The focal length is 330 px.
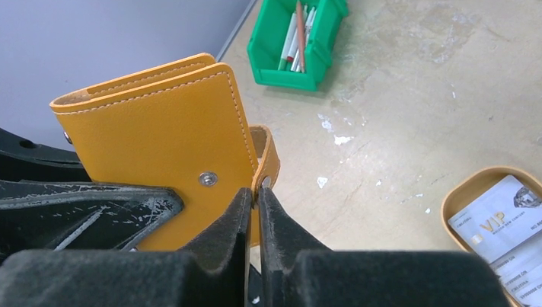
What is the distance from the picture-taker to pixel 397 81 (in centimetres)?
48.8

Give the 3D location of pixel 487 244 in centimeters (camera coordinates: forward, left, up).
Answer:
(37.1, -24.0, -10.2)

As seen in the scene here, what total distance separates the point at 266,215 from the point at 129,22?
0.596m

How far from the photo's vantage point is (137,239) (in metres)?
0.156

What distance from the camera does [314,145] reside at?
0.533 m

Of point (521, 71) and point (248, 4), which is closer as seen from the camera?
point (521, 71)

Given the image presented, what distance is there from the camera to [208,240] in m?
0.086

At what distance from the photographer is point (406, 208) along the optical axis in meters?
0.443

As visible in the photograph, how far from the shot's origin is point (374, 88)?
0.505m

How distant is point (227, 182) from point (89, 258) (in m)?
0.124

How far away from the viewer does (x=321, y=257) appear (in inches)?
1.34

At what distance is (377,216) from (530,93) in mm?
234

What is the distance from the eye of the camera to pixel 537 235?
36.0 cm

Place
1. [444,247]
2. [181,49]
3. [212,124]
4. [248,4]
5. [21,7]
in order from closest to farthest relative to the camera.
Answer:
[212,124] → [444,247] → [21,7] → [181,49] → [248,4]

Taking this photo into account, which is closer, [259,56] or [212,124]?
[212,124]

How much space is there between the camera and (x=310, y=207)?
512 millimetres

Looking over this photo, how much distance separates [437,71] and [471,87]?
0.161ft

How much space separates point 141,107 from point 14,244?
0.090 m

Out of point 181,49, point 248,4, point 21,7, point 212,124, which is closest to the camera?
point 212,124

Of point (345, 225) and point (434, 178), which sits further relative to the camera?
point (345, 225)

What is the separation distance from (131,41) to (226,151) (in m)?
0.551

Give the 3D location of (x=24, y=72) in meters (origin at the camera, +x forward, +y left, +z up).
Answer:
(0.512, 0.396, 0.130)

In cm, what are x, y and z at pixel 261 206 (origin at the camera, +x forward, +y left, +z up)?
(12.2, 0.4, -1.9)
